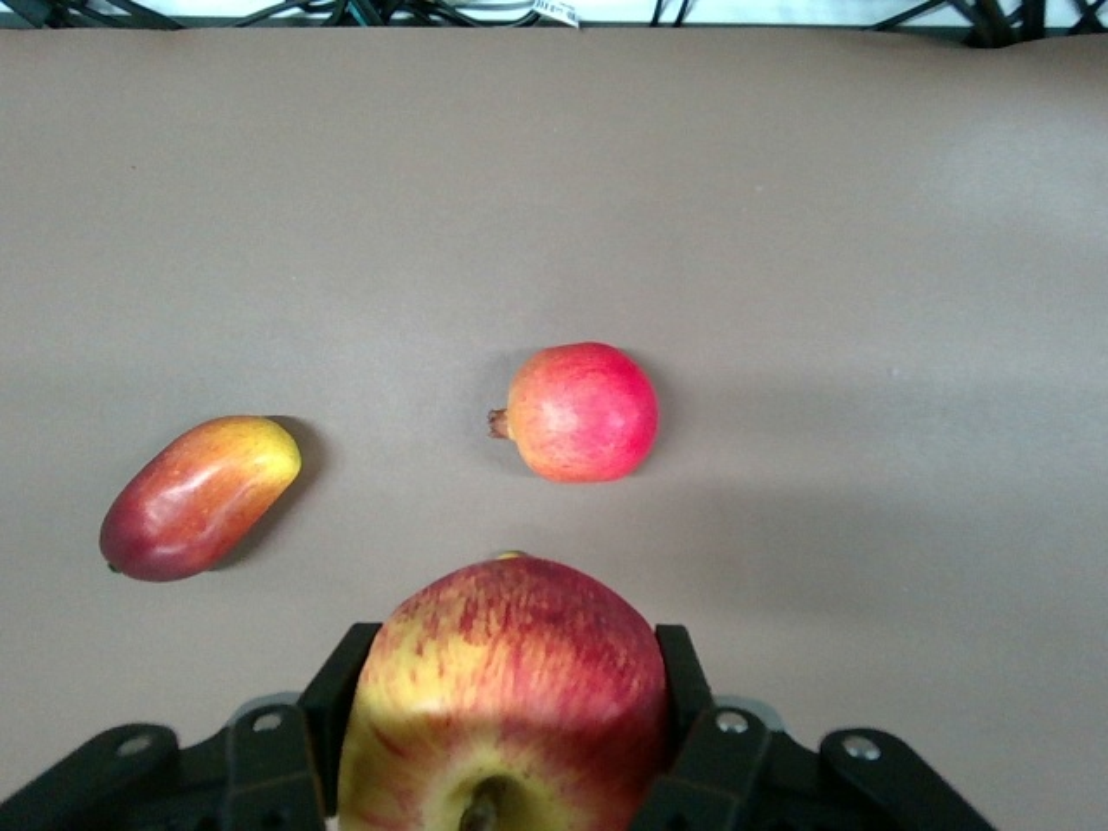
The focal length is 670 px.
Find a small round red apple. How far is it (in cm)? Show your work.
Location: (511, 686)
Edge pixels: (355, 693), (667, 693)
Apparent size = 667 - 355 = 312 px
Real size ~ 5.9 cm
Distance = focal length * real size / apparent size = 670 * 5.9 / 312 = 12.7 cm
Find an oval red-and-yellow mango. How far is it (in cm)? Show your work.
Location: (196, 496)
Edge pixels: (125, 571), (275, 422)
Apparent size = sqrt((275 - 125)**2 + (571 - 422)**2) = 211 px
Real size ~ 11.2 cm
Distance = focal length * real size / apparent size = 670 * 11.2 / 211 = 35.6 cm
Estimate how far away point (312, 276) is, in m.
0.396
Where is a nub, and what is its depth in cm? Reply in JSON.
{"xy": [499, 423], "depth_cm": 35.0}
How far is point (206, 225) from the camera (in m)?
0.399
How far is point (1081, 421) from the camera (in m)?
0.370
